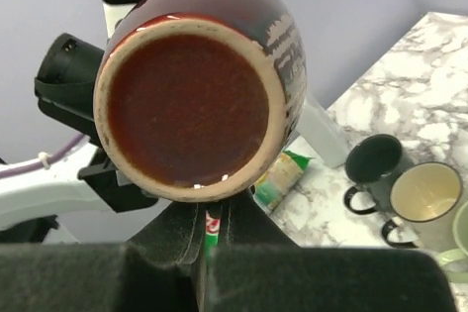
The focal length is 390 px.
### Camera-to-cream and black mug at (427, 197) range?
21.0 inches.

